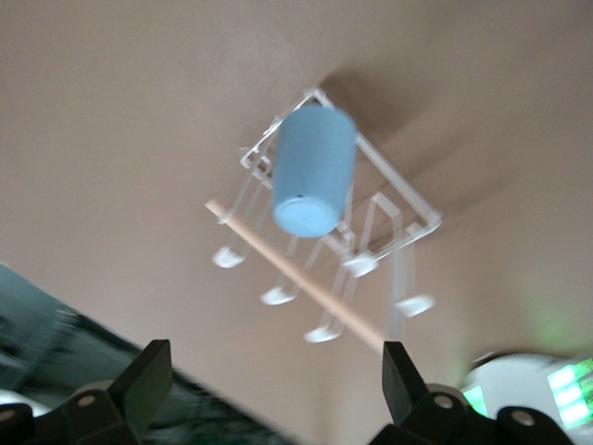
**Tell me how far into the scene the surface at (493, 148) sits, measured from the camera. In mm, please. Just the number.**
385

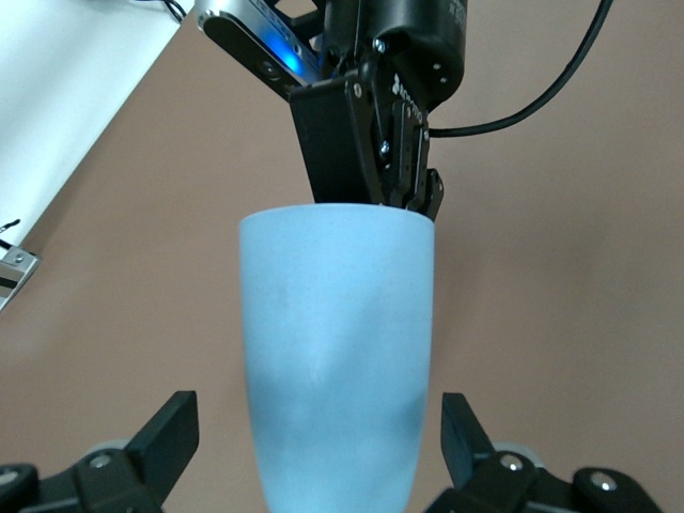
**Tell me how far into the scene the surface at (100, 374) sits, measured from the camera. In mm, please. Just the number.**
493

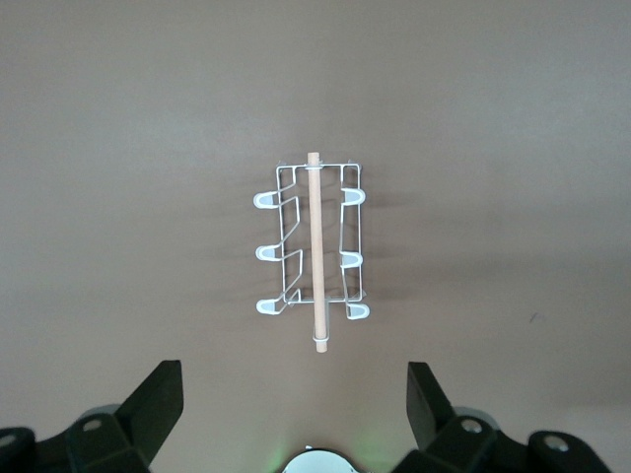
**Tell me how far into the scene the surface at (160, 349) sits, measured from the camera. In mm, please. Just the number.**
687

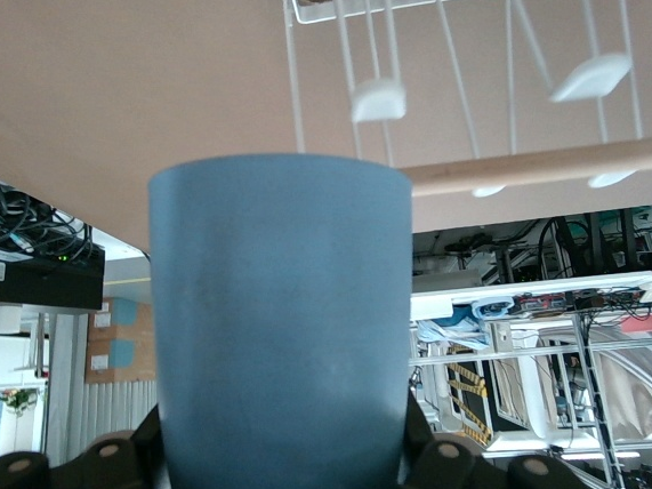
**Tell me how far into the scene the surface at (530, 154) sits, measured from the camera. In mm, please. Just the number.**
195

